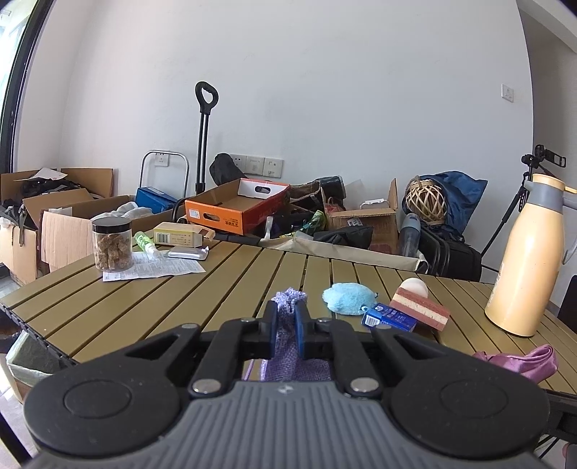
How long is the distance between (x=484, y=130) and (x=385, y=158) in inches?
23.94

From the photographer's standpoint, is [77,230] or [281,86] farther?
[281,86]

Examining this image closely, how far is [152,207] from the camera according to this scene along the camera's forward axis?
45.19 inches

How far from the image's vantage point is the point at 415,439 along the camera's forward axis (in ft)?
0.126

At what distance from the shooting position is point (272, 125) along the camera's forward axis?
1.169 meters

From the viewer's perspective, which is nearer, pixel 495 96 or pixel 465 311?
pixel 465 311

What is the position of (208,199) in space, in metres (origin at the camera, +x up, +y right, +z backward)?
(0.145, -0.276, -0.917)

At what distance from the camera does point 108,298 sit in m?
0.355

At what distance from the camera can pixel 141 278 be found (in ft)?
1.450

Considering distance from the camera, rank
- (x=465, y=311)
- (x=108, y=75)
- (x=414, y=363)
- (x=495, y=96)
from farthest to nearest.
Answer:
(x=108, y=75) > (x=495, y=96) > (x=465, y=311) > (x=414, y=363)

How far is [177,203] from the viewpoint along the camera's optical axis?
835 millimetres

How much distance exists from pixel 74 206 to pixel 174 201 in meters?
0.497

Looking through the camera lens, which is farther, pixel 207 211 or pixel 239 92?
pixel 239 92

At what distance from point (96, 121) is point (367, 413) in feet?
6.050

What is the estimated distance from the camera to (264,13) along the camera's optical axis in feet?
3.310

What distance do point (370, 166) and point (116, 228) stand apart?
1.054m

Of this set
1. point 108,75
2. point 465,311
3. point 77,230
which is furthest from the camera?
point 108,75

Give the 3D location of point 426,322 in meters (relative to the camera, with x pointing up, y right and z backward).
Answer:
(-0.127, 0.217, -0.366)

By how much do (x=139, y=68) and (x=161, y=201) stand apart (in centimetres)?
84.1

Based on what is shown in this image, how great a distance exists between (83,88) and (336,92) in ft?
5.264

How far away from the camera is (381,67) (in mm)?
1032

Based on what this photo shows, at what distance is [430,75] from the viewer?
100.5 centimetres

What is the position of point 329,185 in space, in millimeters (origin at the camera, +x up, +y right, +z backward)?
(217, 165, -1039)
